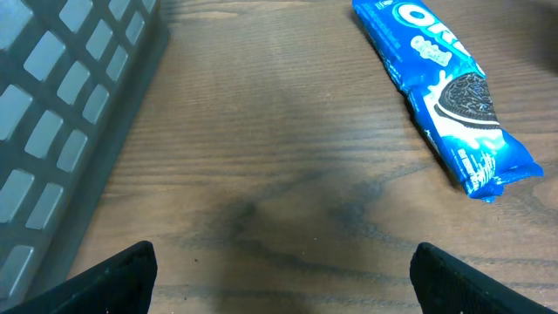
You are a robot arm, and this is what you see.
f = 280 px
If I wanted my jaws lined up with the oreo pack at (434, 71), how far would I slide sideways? 4.2in right, more or less.
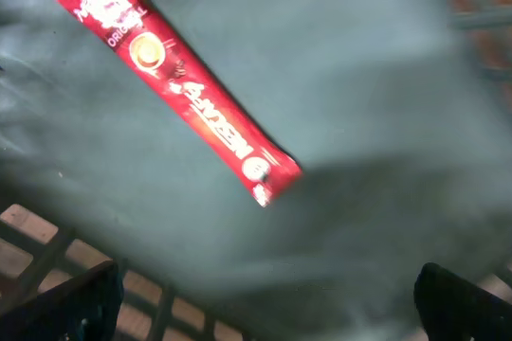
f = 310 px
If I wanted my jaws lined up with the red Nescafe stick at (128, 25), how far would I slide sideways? 2.5in left, more or less.
